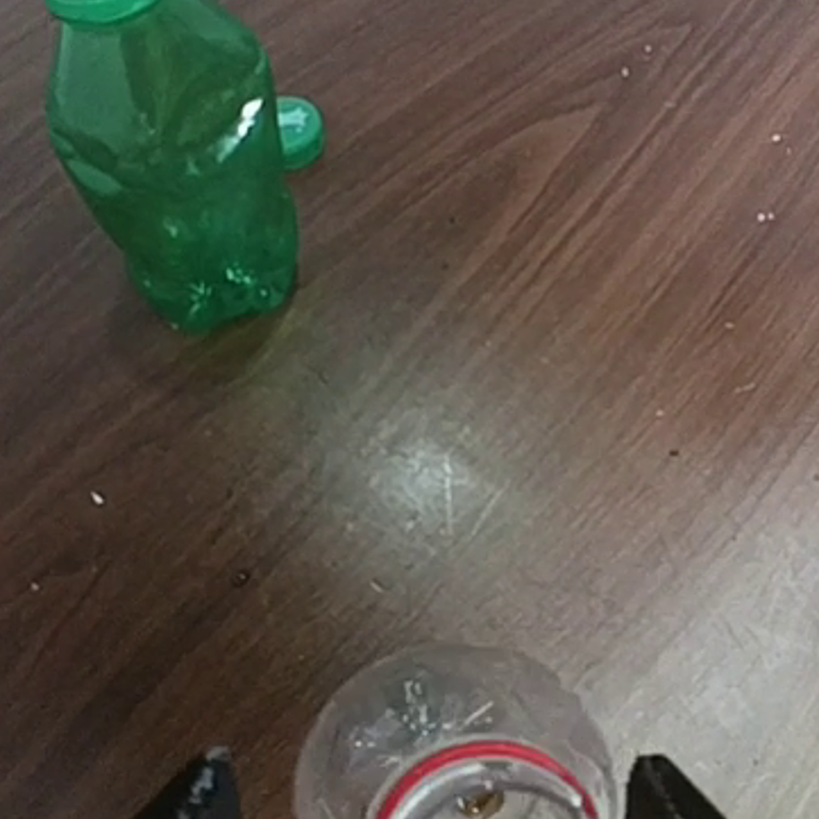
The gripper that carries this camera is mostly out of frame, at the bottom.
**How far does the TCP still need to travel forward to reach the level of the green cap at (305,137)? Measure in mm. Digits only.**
235

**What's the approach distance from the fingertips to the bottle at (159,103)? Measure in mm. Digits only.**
110

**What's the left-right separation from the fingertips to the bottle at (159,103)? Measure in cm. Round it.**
left 6

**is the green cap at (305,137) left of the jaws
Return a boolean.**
True

